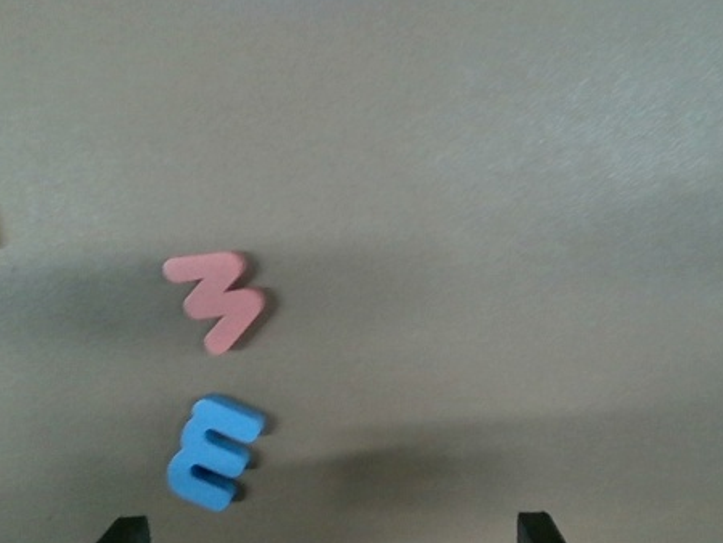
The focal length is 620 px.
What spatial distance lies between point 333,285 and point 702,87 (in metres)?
0.139

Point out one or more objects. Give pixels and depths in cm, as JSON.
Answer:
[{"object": "red letter", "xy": [220, 301], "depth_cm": 20.8}, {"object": "blue letter", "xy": [211, 452], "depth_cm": 21.2}]

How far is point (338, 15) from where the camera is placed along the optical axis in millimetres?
206

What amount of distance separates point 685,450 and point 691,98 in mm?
121

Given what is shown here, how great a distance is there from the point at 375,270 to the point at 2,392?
0.459ft

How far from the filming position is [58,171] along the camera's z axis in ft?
0.702

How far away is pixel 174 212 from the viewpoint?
0.701ft

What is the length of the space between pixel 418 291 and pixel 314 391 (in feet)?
0.165

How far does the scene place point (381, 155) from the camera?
0.209 m

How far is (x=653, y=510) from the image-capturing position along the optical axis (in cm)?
21.5

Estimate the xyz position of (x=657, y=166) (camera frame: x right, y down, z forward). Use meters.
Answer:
(0.099, -0.035, 0.206)

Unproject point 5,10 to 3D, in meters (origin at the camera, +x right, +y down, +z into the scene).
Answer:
(-0.118, -0.086, 0.210)

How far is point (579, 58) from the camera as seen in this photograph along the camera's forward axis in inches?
8.04

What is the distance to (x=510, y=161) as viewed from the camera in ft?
0.681

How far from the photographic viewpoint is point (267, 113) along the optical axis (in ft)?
0.688
